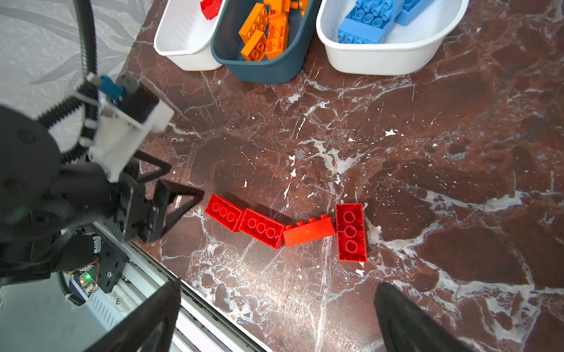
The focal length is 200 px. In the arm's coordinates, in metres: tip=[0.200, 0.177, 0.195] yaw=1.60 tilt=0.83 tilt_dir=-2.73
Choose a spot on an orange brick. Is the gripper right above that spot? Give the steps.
Orange brick: pixel (257, 20)
Going straight down, the gripper lands at: (325, 257)
Offset right in the image ≈ -0.088 m
Offset up in the image ≈ 0.386 m
Image right, in the arm's axes = (cos(yaw), sin(yaw)) = (cos(1.60), sin(1.60)) = (-0.029, 1.000)
Image up, in the arm's axes = (-sin(yaw), cos(yaw)) = (-1.000, -0.029)
Move = offset right · image right + offset up · image up = -0.088 · (-0.029, 1.000) + 0.386 · (-1.000, -0.029) = (-0.383, -0.099) m
Goal = tip + move = (0.200, 0.177) + (-0.383, -0.099) = (-0.183, 0.078) m
Length of the move = √((-0.383)² + (-0.099)²) = 0.396 m
Lined up (within 0.02 m)? 0.396 ≥ 0.02, so no
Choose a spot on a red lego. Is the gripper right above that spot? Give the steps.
Red lego: pixel (351, 235)
Going straight down, the gripper lands at: (325, 257)
Offset right in the image ≈ 0.035 m
Offset up in the image ≈ 0.026 m
Image right, in the arm's axes = (cos(yaw), sin(yaw)) = (cos(1.60), sin(1.60)) = (-0.029, 1.000)
Image up, in the arm's axes = (-sin(yaw), cos(yaw)) = (-1.000, -0.029)
Move = offset right · image right + offset up · image up = 0.035 · (-0.029, 1.000) + 0.026 · (-1.000, -0.029) = (-0.027, 0.034) m
Goal = tip + move = (0.200, 0.177) + (-0.027, 0.034) = (0.173, 0.211) m
Length of the move = √((-0.027)² + 0.034²) = 0.043 m
Lined up (within 0.02 m)? 0.043 ≥ 0.02, so no
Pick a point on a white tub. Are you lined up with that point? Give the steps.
White tub: pixel (410, 47)
Going straight down, the gripper lands at: (325, 257)
Offset right in the image ≈ 0.117 m
Offset up in the image ≈ 0.214 m
Image right, in the arm's axes = (cos(yaw), sin(yaw)) = (cos(1.60), sin(1.60)) = (-0.029, 1.000)
Image up, in the arm's axes = (-sin(yaw), cos(yaw)) = (-1.000, -0.029)
Move = offset right · image right + offset up · image up = 0.117 · (-0.029, 1.000) + 0.214 · (-1.000, -0.029) = (-0.217, 0.111) m
Goal = tip + move = (0.200, 0.177) + (-0.217, 0.111) = (-0.017, 0.288) m
Length of the move = √((-0.217)² + 0.111²) = 0.244 m
Lined up (within 0.02 m)? 0.244 ≥ 0.02, so no
